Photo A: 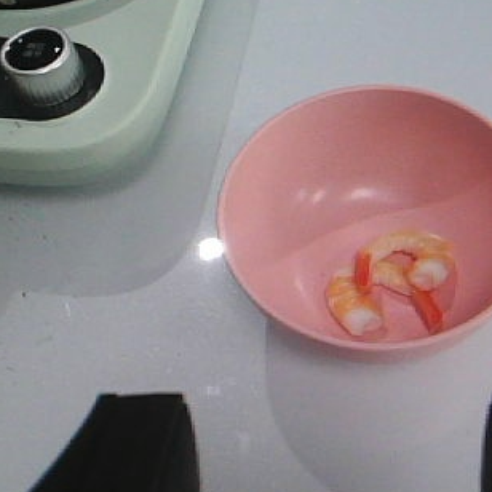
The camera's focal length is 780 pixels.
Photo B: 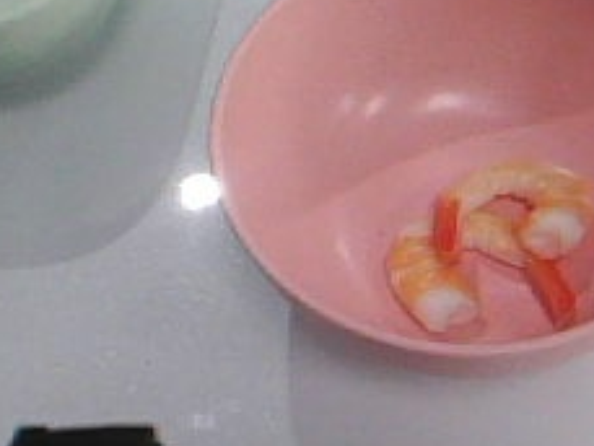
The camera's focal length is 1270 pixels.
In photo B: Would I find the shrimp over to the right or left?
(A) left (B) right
B
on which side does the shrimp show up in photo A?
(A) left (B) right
B
